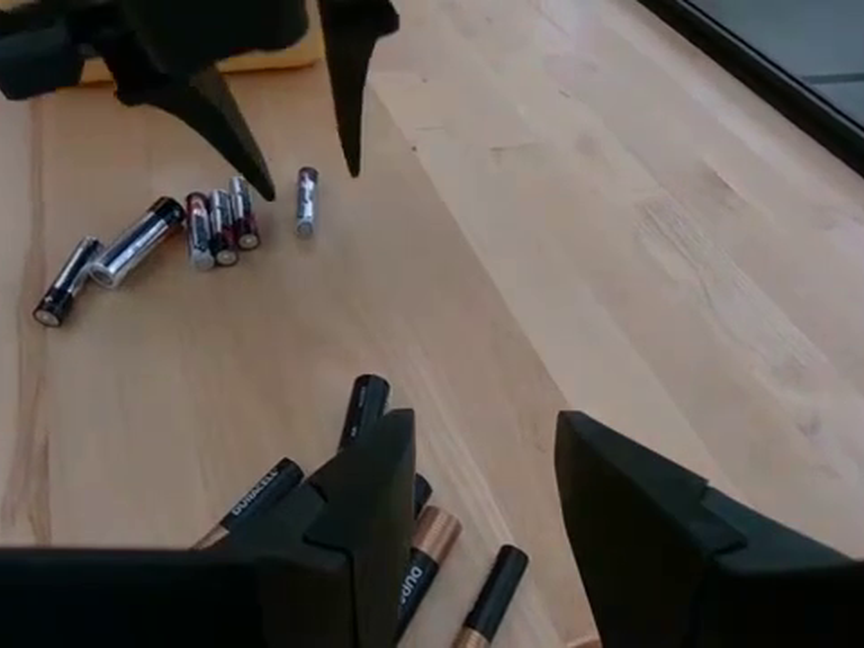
> Work out how far the black-and-copper battery at (53,312) is from the camera's viewpoint. In cm, please. Answer in JSON.
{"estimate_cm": 22.2}
> Robot, how far forward along the gripper's axis is the small battery at (200,254) from your fingertips? In cm, please. Answer in JSON.
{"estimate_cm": 14.9}
> Should the hand be moved left or right to match up with the small battery at (200,254)? Answer in JSON.
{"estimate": "left"}
> Am I to the right of the black-and-copper battery at (53,312), meaning I should slide left? Answer in JSON.
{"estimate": true}
